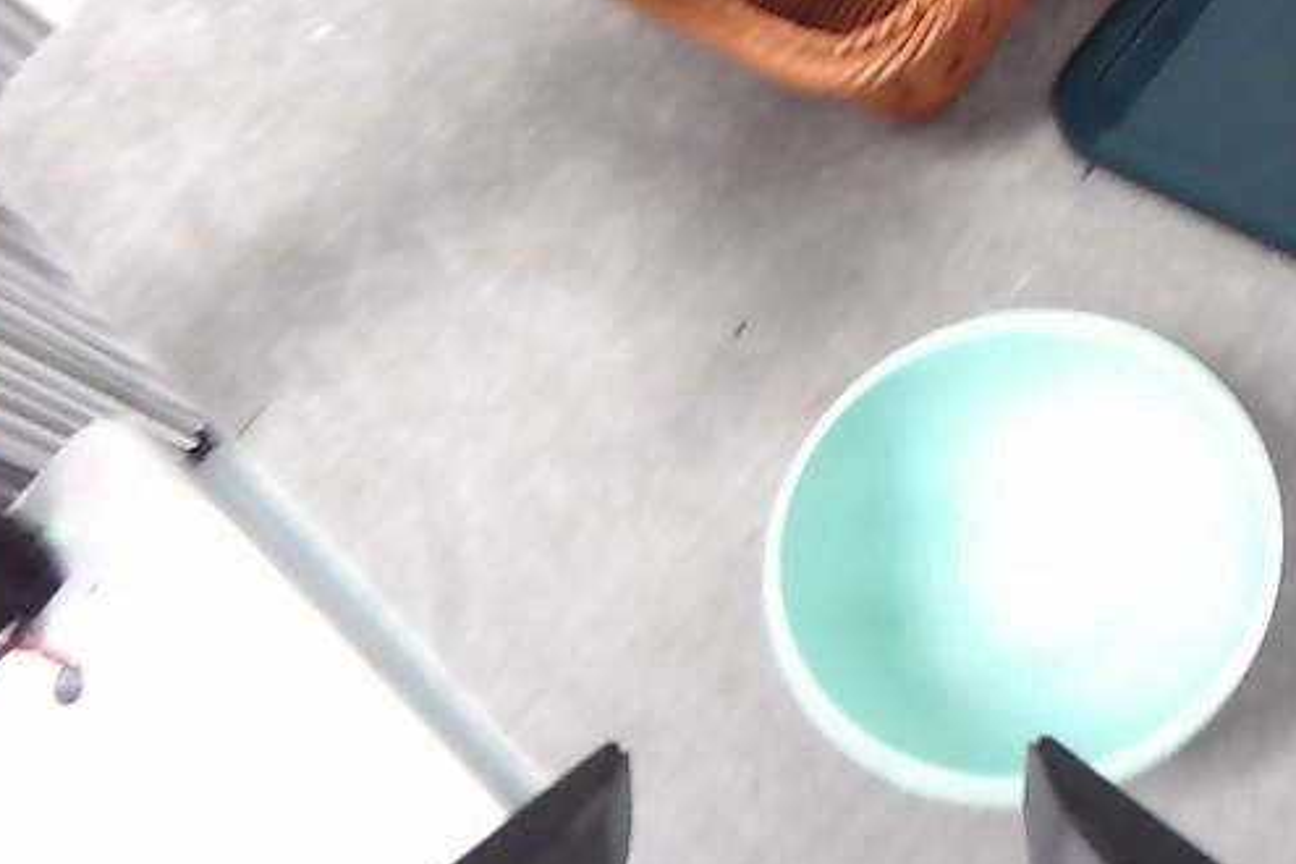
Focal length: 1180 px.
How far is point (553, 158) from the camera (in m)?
0.460
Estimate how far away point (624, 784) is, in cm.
12.0
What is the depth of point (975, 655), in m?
0.324
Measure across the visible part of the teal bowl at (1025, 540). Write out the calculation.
Real size ~ 12.1 cm
Edges: (764, 614), (1277, 495)
Size in the image = sqrt((1277 - 764)**2 + (614 - 495)**2) = 527 px
